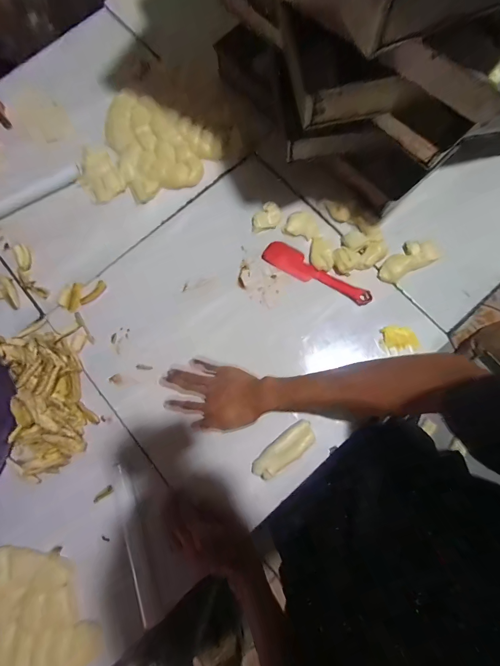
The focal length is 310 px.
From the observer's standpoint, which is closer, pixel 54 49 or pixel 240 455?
pixel 240 455

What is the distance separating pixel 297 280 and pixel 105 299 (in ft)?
1.112

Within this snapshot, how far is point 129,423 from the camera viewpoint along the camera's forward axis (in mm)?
501

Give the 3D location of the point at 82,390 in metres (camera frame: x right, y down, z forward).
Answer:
(-0.276, 0.094, 0.510)

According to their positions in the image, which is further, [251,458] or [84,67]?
[84,67]

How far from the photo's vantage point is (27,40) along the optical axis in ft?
2.812

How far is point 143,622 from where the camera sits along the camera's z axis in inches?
16.50

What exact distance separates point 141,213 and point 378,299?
45.7 cm

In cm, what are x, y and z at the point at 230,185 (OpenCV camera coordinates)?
(-3.6, -27.5, 57.7)

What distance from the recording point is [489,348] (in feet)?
3.808

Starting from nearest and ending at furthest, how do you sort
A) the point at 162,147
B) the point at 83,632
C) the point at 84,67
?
the point at 83,632
the point at 162,147
the point at 84,67

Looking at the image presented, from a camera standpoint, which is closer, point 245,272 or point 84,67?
point 245,272

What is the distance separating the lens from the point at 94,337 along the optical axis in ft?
1.741

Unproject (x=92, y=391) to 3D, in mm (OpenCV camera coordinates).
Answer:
(-260, 97, 512)

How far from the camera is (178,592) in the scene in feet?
1.409

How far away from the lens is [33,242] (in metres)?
0.559

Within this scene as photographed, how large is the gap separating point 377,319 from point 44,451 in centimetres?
56.6

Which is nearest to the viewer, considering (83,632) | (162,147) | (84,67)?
(83,632)

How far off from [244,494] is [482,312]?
1405 millimetres

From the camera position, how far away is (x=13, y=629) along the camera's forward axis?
42.8 centimetres

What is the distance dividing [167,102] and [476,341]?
4.319 feet

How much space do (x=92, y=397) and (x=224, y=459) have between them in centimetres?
23.9

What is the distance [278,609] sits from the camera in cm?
40.6
